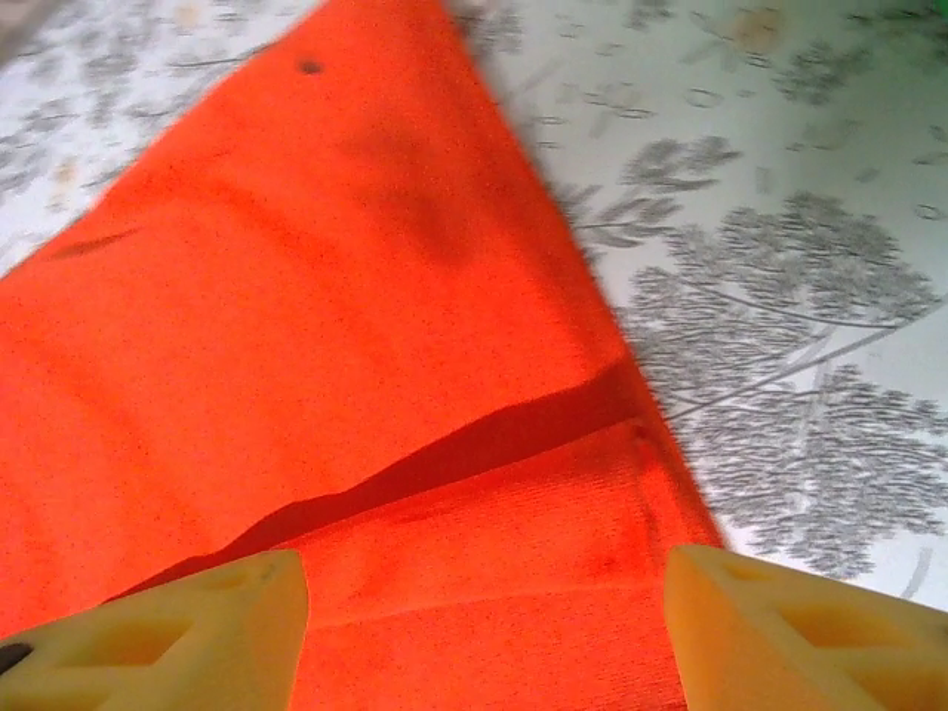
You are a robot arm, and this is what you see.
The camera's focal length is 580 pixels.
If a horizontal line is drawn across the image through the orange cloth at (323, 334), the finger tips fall below it.
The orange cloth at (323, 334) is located 14.3 cm from the end effector's fingertips.
